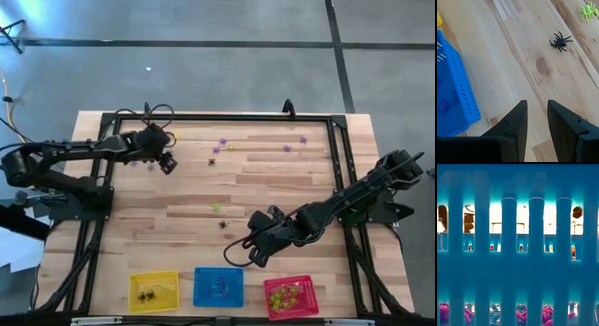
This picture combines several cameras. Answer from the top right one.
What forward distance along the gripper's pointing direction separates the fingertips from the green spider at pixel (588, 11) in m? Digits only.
0.156
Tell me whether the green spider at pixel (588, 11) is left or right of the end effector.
right
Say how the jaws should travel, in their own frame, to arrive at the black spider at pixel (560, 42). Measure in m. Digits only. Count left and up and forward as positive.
[-0.044, 0.032, 0.140]
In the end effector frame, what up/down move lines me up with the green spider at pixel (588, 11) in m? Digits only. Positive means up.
0.079
